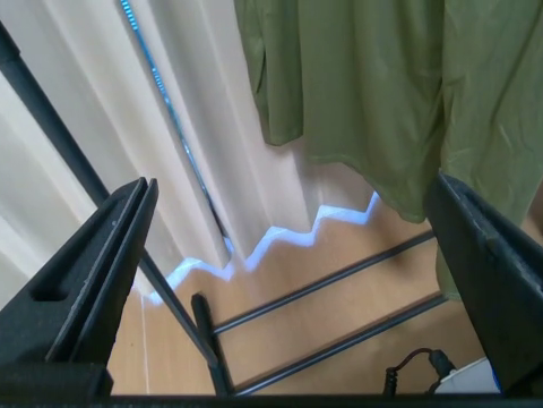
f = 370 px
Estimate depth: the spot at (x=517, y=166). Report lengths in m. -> 0.375 m
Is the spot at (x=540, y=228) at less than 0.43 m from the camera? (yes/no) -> no
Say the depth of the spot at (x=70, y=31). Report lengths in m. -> 0.596 m
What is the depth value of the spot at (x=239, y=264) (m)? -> 1.021 m
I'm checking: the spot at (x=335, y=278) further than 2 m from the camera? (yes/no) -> no
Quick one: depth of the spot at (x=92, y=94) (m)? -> 0.673 m
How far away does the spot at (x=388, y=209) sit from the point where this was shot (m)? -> 1.071 m
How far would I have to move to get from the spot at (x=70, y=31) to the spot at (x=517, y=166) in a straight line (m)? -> 0.671 m
